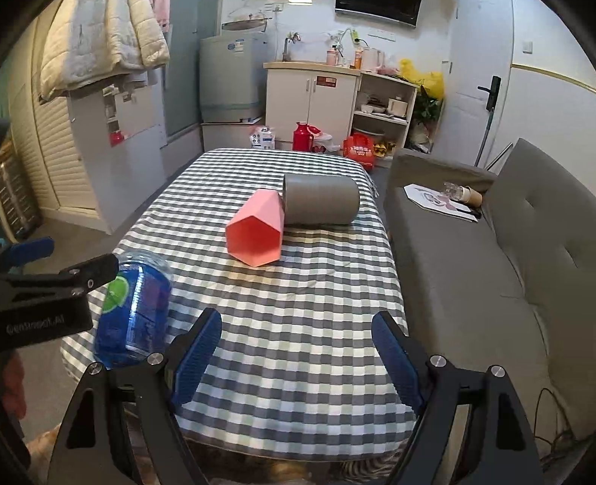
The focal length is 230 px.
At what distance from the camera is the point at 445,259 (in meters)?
0.62

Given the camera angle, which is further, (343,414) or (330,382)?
(330,382)

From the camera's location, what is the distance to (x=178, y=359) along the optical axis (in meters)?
0.07

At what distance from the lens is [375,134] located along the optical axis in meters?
1.76

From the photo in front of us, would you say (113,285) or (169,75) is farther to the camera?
(169,75)

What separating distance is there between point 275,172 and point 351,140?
4.753ft

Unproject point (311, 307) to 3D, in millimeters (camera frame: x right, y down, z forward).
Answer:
(14, 67, 236)

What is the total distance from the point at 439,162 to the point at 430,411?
1.10m

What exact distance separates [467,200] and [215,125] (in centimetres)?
194.3

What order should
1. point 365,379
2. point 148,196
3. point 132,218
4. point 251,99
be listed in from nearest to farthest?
point 365,379
point 132,218
point 148,196
point 251,99

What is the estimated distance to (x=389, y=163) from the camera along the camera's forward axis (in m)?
1.85

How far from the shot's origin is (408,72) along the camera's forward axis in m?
1.47

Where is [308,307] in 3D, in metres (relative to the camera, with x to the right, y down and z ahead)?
(0.011, 0.067, 0.235)

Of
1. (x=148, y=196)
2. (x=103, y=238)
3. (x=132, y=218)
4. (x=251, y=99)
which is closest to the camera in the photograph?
(x=103, y=238)

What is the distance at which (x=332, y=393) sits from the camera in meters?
0.17

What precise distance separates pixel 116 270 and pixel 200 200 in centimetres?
27.0

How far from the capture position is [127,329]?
0.14m

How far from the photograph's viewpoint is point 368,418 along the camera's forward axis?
15.0 centimetres

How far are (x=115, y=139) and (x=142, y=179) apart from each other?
0.36 meters

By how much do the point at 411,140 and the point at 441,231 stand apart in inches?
62.50

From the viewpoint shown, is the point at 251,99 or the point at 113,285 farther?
the point at 251,99

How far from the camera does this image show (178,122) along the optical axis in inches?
59.21

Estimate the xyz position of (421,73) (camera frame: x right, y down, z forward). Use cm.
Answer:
(106.9, -147.5, 141.8)
